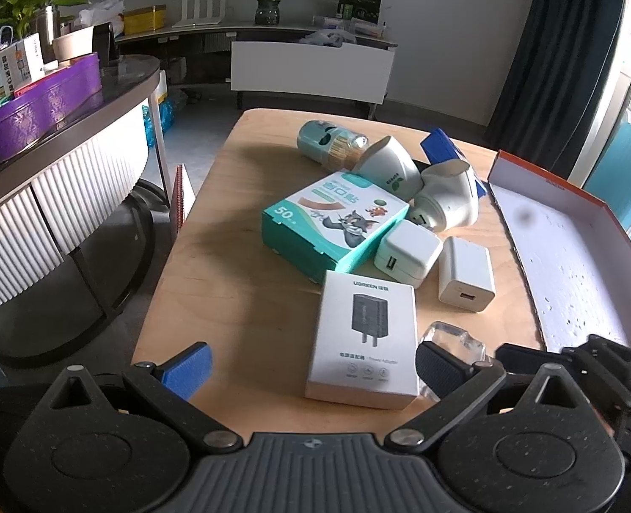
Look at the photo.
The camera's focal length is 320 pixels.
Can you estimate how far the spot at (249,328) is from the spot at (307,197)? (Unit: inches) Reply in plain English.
Around 4.2 inches, point to point.
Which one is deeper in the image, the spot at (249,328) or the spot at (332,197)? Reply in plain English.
The spot at (332,197) is the more distant one.
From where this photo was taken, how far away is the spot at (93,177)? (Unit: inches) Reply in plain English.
Approximately 15.1 inches.
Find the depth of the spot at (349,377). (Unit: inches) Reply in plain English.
About 5.9 inches.
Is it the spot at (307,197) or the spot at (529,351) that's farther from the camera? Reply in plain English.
That would be the spot at (307,197).
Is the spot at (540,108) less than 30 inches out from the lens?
no
